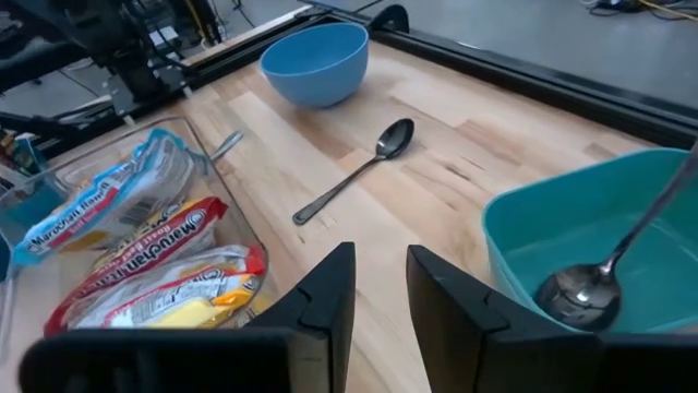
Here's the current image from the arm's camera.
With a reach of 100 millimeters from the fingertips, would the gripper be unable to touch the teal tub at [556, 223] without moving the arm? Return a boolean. true
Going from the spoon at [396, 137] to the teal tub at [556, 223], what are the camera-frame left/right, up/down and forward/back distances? 106 millimeters to the right, 86 millimeters down, 120 millimeters back
